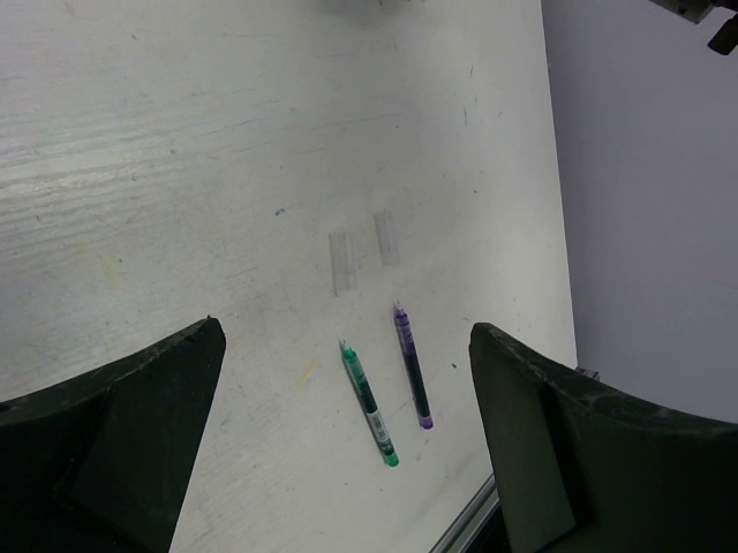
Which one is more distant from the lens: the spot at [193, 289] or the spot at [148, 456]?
the spot at [193, 289]
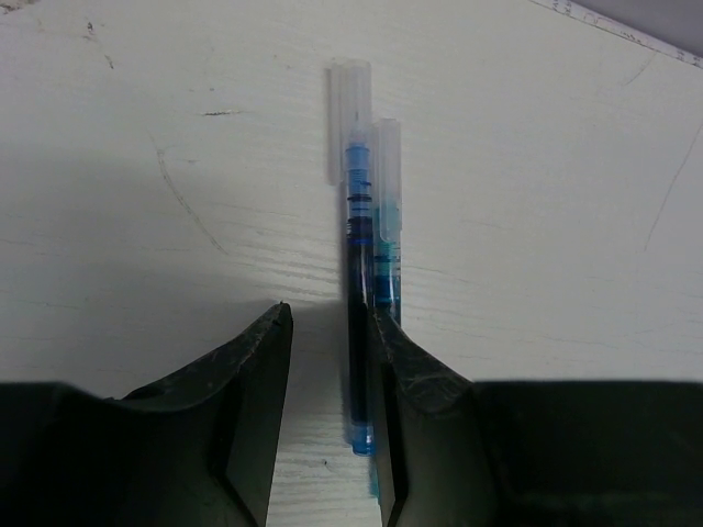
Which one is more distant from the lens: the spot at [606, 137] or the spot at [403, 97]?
the spot at [606, 137]
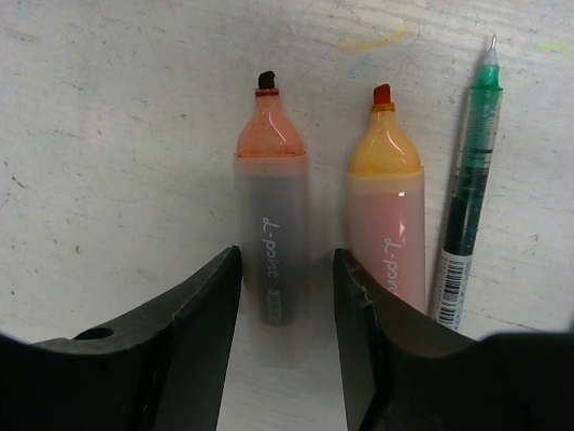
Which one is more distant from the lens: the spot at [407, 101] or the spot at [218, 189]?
the spot at [218, 189]
